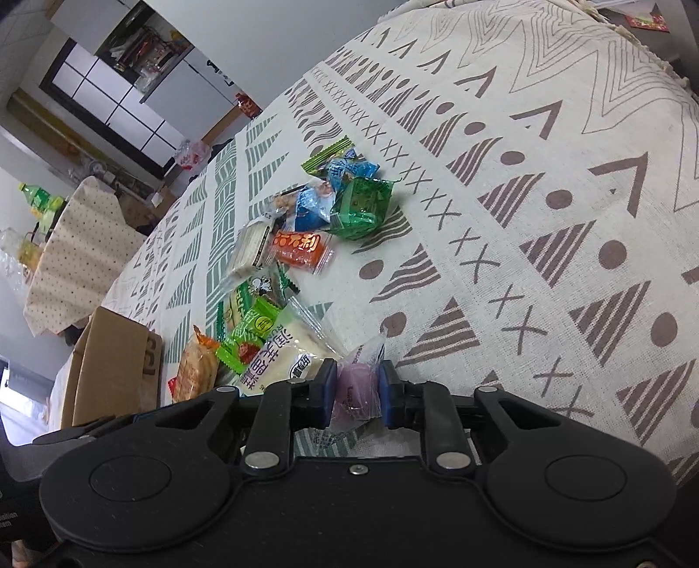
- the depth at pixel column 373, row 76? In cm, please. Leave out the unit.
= 34.5
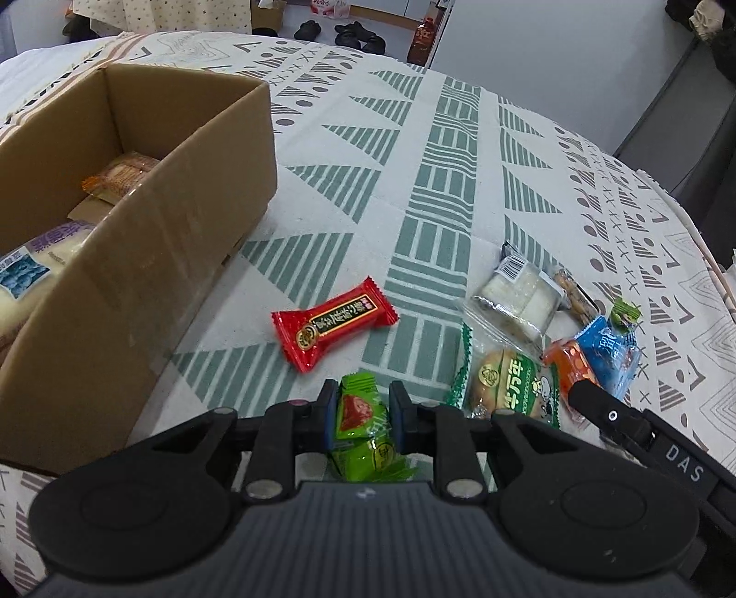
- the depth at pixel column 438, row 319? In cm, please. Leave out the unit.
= 20.8
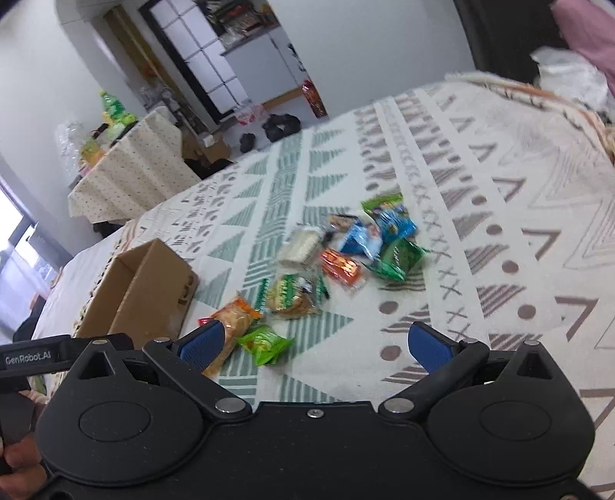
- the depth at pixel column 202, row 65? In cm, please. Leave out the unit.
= 258.7
